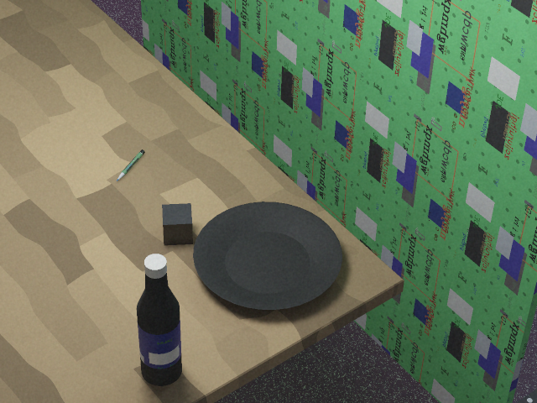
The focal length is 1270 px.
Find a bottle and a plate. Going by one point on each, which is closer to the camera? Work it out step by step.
Bottle: pixel (159, 326), depth ≈ 174.8 cm
Plate: pixel (268, 255), depth ≈ 202.8 cm
Comparison: 174.8 < 202.8
Answer: bottle
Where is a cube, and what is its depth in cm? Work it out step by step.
Pixel: (177, 224)
Edges: (176, 204), (178, 244)
Span in pixels = √((178 - 176)² + (244 - 204)²) = 40 px
Physical span ≈ 6.5 cm
Depth = focal length · physical span / span in pixels = 1270 · 6.5 / 40 = 206.4 cm
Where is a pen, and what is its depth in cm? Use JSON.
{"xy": [131, 164], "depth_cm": 217.1}
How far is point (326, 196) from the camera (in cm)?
279.0
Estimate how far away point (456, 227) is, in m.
2.433
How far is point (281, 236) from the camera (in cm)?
206.0
